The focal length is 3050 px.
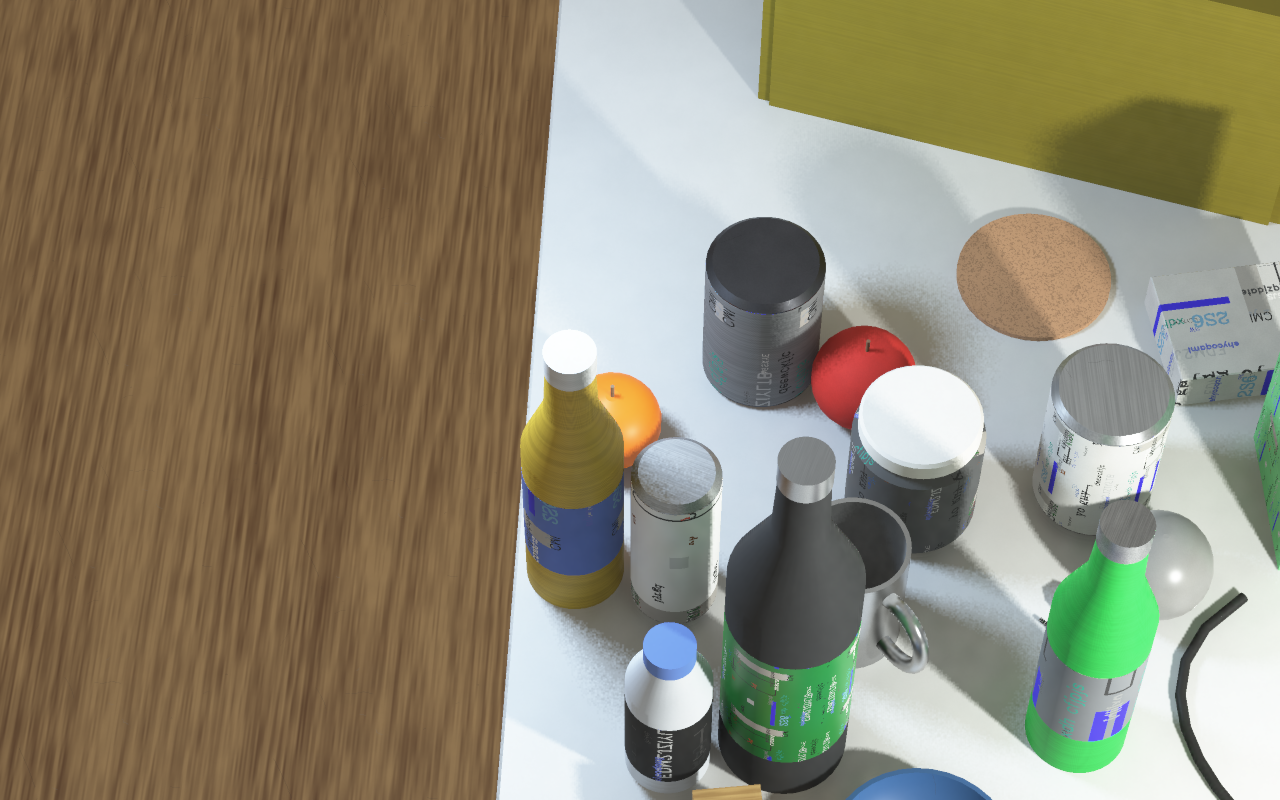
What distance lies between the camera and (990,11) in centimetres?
194.1

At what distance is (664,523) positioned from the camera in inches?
69.14

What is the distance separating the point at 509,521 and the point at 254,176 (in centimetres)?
47.9

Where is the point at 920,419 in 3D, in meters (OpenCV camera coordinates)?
(0.167, 0.012, 1.821)

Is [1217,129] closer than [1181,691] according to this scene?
No

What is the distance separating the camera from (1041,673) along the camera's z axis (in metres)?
1.748

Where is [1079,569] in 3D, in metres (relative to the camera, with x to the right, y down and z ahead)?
(0.243, 0.094, 1.685)

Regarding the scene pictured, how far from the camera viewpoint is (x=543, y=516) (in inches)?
70.16

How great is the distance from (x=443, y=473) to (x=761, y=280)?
3.304ft

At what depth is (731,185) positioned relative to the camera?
2045 mm

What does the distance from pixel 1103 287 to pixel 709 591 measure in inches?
14.07

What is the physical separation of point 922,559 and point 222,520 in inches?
42.22

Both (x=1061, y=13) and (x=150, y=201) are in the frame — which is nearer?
(x=1061, y=13)

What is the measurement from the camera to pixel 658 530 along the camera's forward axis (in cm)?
176.5

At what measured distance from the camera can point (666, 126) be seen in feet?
6.800

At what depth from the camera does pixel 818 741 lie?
174.6 centimetres

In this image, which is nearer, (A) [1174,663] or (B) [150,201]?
(A) [1174,663]
